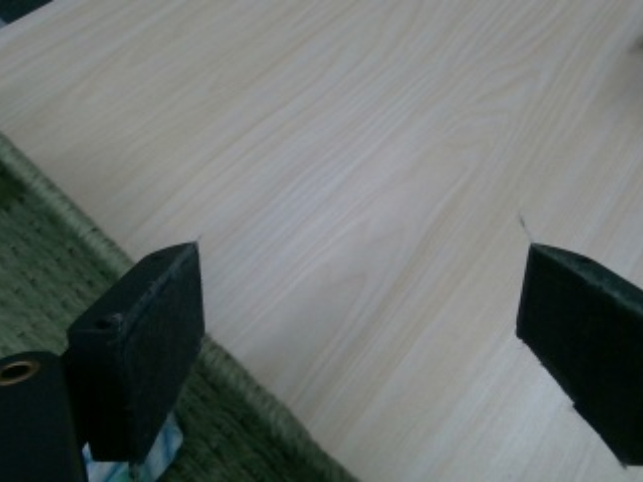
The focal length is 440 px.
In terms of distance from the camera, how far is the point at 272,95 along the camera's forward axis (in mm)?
335

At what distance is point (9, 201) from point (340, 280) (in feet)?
0.72

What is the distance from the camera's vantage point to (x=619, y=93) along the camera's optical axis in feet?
1.15

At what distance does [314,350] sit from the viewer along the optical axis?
249 mm

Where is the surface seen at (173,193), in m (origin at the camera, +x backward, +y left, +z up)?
(-0.293, 0.099, 0.032)

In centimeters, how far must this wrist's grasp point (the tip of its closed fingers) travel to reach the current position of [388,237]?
17.3

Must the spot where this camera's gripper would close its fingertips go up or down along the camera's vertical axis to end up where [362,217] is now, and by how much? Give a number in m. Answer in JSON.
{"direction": "up", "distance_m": 0.023}

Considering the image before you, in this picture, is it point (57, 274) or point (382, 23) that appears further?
point (382, 23)

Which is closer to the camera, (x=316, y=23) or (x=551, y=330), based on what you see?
(x=551, y=330)

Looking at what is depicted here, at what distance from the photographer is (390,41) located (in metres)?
0.37

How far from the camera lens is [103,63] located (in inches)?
13.59

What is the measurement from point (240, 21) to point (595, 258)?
1.089ft

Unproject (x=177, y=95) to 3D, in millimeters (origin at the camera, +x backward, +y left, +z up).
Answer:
(-332, 109, 111)

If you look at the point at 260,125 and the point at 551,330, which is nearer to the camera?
the point at 551,330

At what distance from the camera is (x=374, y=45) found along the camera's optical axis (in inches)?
14.39

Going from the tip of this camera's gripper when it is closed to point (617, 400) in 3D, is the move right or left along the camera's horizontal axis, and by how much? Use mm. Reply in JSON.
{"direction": "right", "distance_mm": 39}

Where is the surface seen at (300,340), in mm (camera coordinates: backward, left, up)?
(-251, 12, -57)

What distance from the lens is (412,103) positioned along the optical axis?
1.106ft

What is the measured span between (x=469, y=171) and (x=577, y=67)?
0.515 feet

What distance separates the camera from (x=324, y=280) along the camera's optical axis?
26.8cm

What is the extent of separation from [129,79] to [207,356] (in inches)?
11.30

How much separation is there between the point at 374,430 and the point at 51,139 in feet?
0.96

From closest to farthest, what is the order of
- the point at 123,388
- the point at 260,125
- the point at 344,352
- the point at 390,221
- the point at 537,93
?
the point at 123,388 → the point at 344,352 → the point at 390,221 → the point at 260,125 → the point at 537,93

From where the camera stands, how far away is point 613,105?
345 mm

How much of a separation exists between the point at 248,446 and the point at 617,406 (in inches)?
7.46

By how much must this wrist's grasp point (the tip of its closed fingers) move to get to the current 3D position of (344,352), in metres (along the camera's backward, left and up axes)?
(-0.136, -0.003, -0.056)

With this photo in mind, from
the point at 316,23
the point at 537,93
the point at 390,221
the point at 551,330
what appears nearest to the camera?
the point at 551,330
